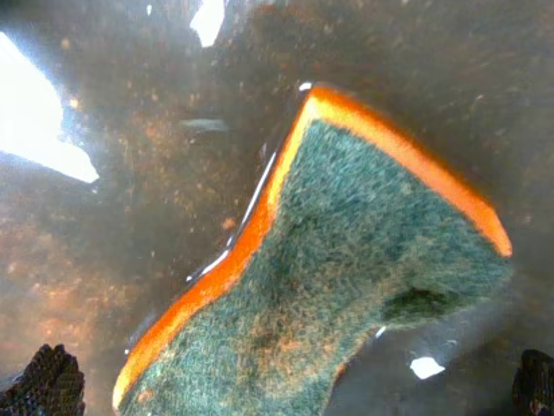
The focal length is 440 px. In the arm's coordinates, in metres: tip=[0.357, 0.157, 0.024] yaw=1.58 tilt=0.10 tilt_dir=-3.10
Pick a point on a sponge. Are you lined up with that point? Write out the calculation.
Sponge: pixel (373, 248)
Spot straight below the gripper: (295, 313)
Offset right in the picture ≈ 0.019 m
Offset up in the picture ≈ 0.020 m
Picture right, in the arm's axes = (cos(yaw), sin(yaw)) = (cos(1.58), sin(1.58)) = (-0.009, 1.000)
Picture up, in the arm's axes = (-sin(yaw), cos(yaw)) = (-1.000, -0.009)
Move = offset right * picture right + offset up * picture up = 0.019 * (-0.009, 1.000) + 0.020 * (-1.000, -0.009) = (-0.020, 0.019) m
New position = tip + move = (0.357, 0.157) + (-0.020, 0.019) = (0.337, 0.176) m
Length of the move = sqrt((-0.020)^2 + 0.019^2) = 0.028 m
Lined up (within 0.02 m)? 0.028 >= 0.02, so no
